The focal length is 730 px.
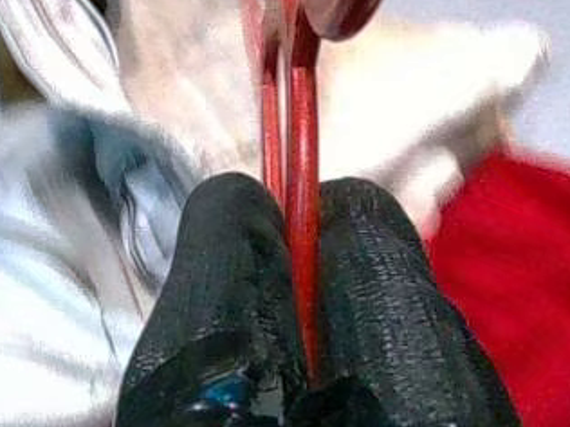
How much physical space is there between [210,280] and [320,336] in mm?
12

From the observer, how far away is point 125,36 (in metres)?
0.286

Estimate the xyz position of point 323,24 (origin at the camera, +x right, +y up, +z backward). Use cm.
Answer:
(0.4, 1.8, -6.8)

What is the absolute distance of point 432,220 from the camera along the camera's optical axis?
1.016ft

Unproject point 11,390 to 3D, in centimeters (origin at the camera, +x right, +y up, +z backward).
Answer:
(-8.6, -5.6, -22.5)

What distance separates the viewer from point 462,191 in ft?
1.069

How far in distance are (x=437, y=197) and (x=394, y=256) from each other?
9.86 inches

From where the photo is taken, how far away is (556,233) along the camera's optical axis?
0.295m

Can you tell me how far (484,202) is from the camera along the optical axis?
1.037ft

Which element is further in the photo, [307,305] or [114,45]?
[114,45]

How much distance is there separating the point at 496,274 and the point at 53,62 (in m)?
0.179

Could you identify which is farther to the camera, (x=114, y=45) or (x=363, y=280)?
(x=114, y=45)

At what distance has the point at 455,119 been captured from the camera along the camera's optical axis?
0.354 metres

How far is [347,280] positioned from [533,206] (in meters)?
0.261

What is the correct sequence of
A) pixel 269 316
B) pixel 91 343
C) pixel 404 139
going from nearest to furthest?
pixel 269 316 → pixel 91 343 → pixel 404 139

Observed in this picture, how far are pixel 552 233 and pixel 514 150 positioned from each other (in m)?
0.063

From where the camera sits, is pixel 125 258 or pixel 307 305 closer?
pixel 307 305

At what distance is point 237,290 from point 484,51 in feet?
1.427

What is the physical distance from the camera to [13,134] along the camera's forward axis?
0.292 m

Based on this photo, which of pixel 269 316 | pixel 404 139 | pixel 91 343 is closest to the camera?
pixel 269 316

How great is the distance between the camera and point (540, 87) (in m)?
0.434

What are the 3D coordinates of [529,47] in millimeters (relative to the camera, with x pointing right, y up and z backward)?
(159, 108, -473)

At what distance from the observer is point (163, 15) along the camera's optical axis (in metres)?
0.315
